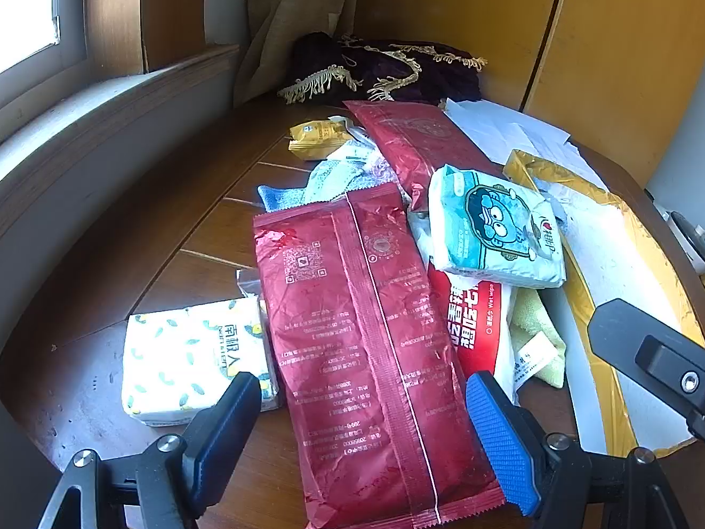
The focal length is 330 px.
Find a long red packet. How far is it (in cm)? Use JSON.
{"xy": [393, 457], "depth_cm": 11.6}
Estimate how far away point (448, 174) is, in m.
0.148
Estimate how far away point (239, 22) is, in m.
0.322
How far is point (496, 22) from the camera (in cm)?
46.0
